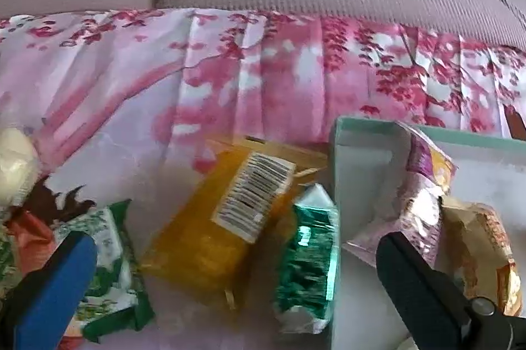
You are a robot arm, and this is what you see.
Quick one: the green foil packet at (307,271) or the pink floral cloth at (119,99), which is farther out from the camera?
Probably the pink floral cloth.

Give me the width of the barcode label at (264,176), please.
Maybe 2.3 cm.

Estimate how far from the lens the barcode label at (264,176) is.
The depth is 17.3 cm.

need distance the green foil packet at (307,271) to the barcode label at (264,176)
Somewhere around 5.3 cm.

